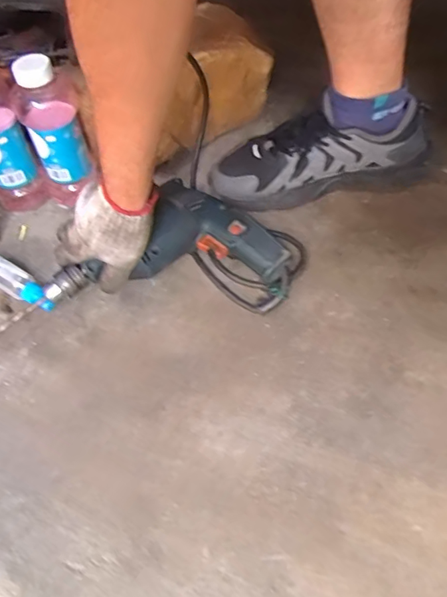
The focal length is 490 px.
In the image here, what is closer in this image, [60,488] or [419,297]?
[60,488]

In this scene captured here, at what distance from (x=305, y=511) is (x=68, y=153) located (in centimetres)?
48.2

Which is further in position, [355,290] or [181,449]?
[355,290]

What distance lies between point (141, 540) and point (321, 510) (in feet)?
0.51

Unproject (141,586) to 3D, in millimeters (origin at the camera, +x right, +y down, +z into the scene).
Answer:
(-66, 231, 400)

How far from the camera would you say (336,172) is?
2.010ft

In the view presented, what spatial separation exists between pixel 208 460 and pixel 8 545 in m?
0.19

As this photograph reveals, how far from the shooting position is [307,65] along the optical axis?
1021 mm

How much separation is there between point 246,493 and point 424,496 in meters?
0.15

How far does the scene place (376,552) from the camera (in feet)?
1.33

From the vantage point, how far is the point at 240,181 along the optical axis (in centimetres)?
62.2

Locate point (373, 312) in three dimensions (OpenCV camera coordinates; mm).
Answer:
(162, 15, 536)

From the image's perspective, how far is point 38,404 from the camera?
0.50m

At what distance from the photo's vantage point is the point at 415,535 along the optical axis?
41.2 cm

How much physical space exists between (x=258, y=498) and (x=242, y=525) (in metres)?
0.03

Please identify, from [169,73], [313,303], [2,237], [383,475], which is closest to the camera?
[169,73]

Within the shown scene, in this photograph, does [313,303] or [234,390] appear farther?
[313,303]

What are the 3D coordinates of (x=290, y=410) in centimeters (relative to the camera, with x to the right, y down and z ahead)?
(6.5, 10.9, 48.2)

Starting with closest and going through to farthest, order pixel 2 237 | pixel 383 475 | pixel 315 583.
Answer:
1. pixel 315 583
2. pixel 383 475
3. pixel 2 237

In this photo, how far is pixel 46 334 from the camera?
550 mm

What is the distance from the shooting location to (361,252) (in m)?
0.59

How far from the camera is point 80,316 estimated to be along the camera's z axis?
1.852 ft

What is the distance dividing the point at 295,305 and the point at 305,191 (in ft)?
0.55
